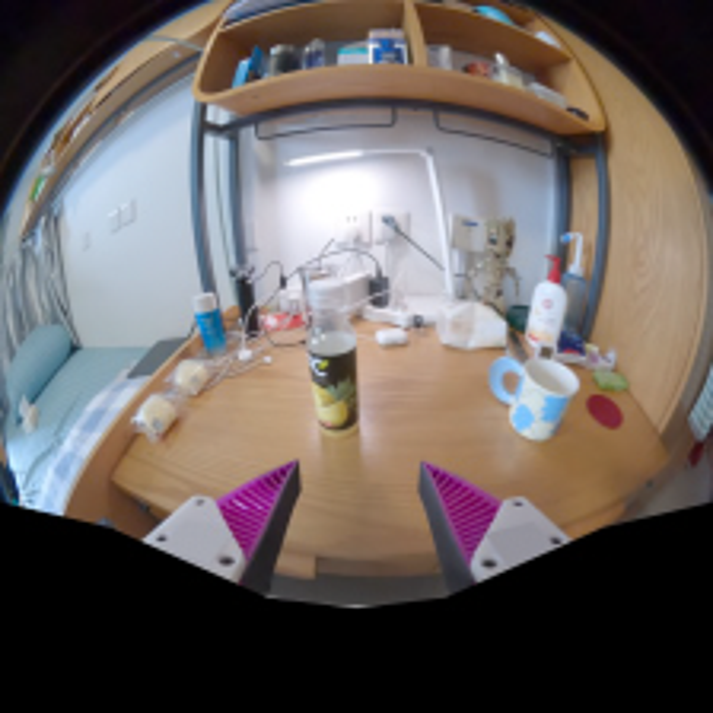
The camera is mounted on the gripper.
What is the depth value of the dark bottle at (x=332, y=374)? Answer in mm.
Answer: 284
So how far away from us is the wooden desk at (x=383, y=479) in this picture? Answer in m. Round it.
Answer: 0.28
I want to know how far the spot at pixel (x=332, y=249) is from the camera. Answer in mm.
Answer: 669
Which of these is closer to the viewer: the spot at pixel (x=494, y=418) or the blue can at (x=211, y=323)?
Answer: spot at pixel (x=494, y=418)
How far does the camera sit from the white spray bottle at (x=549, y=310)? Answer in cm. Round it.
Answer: 45
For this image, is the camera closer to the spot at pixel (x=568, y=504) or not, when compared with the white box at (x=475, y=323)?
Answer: Yes
